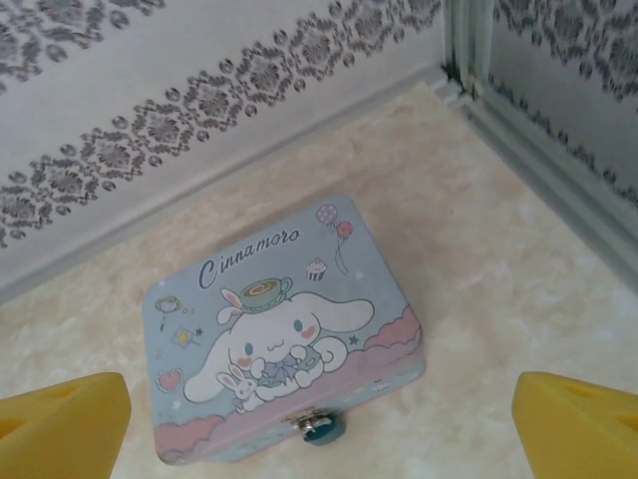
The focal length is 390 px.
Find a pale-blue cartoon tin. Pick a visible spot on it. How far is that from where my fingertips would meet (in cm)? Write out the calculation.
Where the fingertips would meet: at (321, 392), depth ≈ 9.3 cm
Pale-blue cartoon tin: at (279, 319), depth ≈ 25.2 cm
Ahead = object depth − fingertip depth = 25.2 − 9.3 = 15.9 cm
Right of the fingertips ≈ -2.6 cm
Down from the fingertips ≈ 1.3 cm
Distance = √(ahead² + right² + down²) = √(15.9² + (-2.6)² + 1.3²) = 16.2 cm
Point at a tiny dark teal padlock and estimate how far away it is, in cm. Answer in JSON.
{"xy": [323, 430], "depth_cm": 25.7}
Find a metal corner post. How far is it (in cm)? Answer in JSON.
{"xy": [467, 45], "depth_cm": 42.8}
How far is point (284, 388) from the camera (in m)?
0.230
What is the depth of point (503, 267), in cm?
30.2
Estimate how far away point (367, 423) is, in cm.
27.5
